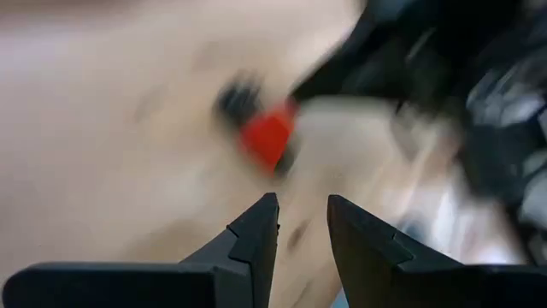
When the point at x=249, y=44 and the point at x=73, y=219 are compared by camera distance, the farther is the point at x=249, y=44.
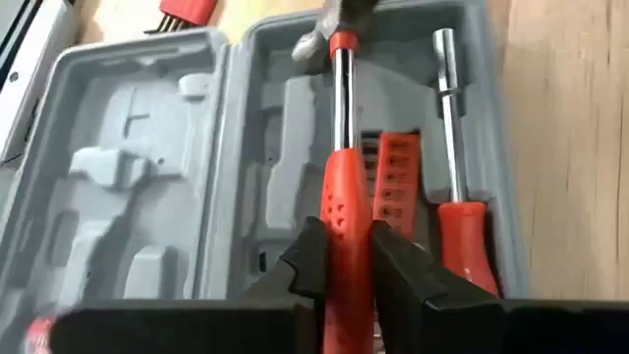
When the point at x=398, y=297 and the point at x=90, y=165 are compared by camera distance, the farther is the point at x=90, y=165.
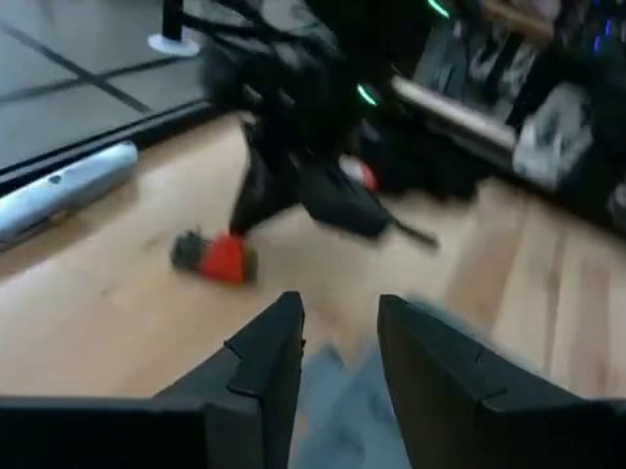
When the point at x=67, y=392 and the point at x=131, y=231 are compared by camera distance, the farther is the point at x=131, y=231.
